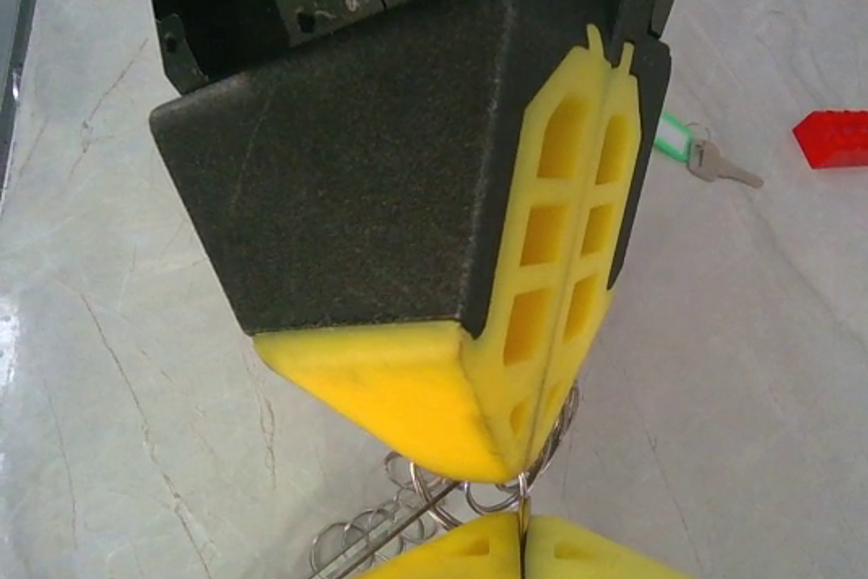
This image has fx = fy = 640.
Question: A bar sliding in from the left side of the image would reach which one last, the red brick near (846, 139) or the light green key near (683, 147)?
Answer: The red brick.

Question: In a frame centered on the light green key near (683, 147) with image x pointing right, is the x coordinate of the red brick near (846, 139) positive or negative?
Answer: Positive.

